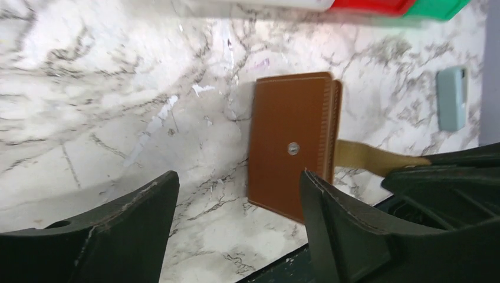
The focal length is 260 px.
Q: How far should the hand move laterally to line up with the brown leather bifold card holder at (296,145)? [m]
A: Right by 0.039 m
Q: how much further does the gripper need to advance to be level with the brown leather bifold card holder at (296,145)
[m]
A: 0.036 m
